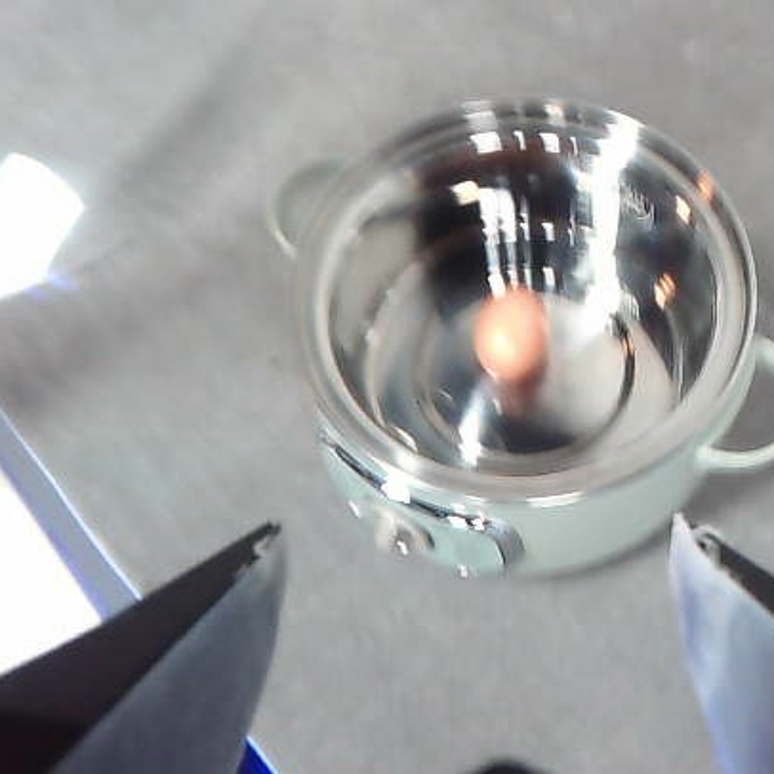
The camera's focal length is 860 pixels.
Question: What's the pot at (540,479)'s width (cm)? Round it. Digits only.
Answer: 23

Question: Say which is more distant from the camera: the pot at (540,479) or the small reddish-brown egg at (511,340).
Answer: small reddish-brown egg

